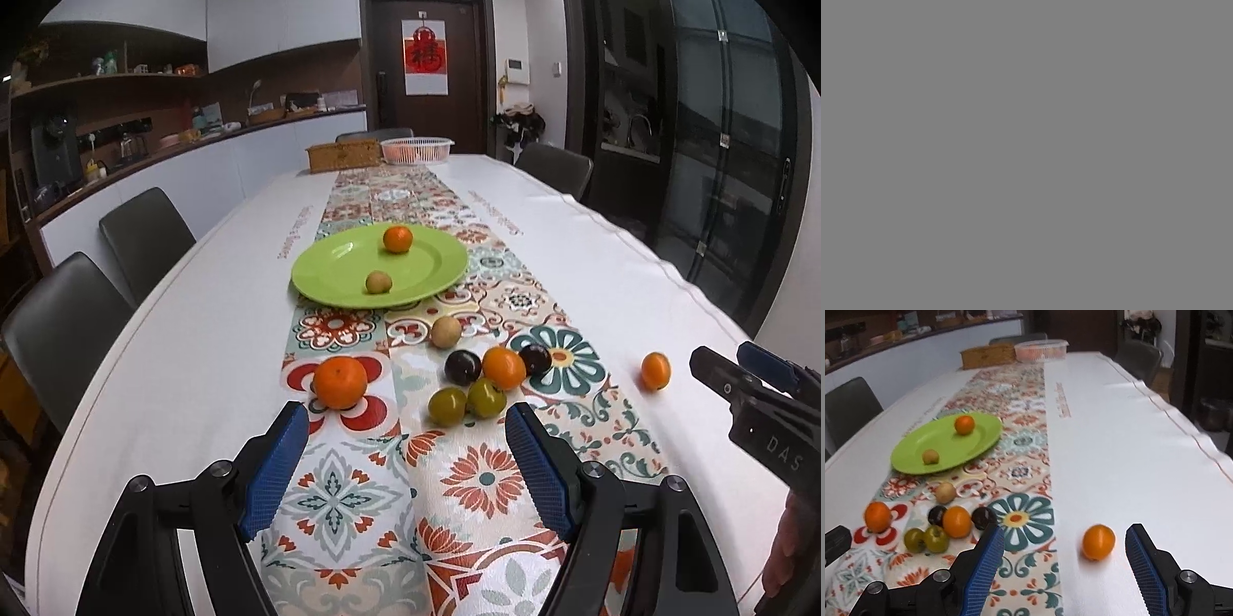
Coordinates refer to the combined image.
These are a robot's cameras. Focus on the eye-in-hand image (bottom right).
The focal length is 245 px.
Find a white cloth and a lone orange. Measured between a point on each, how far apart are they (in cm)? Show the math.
White cloth: at (1141, 467), depth ≈ 34.4 cm
Lone orange: at (1098, 541), depth ≈ 21.0 cm
Gap in the image plane ≈ 10.3 cm
Depth gap = 34.4 - 21.0 = 13.4 cm
Distance = √(gap in the image plane² + depth gap²) = √(10.3² + 13.4²) = 16.9 cm
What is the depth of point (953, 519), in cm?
23.6
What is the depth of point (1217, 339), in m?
1.863
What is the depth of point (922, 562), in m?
0.213
